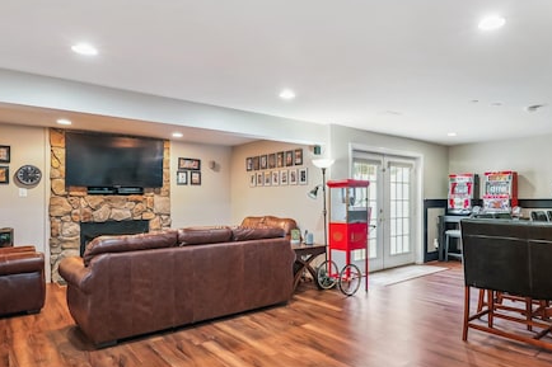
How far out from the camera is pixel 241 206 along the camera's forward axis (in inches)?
303

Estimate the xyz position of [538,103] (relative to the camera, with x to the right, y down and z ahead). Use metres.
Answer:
(2.99, -0.92, 3.99)

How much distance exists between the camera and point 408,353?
9.23ft

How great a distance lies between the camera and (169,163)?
24.1ft

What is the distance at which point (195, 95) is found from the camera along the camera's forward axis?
13.9 ft

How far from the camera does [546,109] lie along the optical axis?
4255 mm

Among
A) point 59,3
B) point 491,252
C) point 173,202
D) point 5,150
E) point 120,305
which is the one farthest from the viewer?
point 173,202

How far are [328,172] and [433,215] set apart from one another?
290 cm

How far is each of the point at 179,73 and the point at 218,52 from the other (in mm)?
645

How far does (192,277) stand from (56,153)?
394 centimetres

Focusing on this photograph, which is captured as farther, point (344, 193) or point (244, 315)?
point (344, 193)

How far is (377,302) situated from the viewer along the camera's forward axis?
4.29 metres

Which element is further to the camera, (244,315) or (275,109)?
(275,109)

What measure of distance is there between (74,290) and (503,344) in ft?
12.0

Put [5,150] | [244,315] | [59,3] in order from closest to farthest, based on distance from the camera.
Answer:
1. [59,3]
2. [244,315]
3. [5,150]

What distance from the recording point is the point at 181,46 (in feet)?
9.50

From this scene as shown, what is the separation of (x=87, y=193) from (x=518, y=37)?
629 centimetres

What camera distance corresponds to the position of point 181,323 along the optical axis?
3577 millimetres

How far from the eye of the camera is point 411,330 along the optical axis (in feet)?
10.8

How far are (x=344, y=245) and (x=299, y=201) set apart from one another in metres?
1.49

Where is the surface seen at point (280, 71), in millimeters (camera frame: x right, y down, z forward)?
(57, -966, 3341)

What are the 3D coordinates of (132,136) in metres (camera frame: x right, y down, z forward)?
(-2.36, -0.78, 6.80)
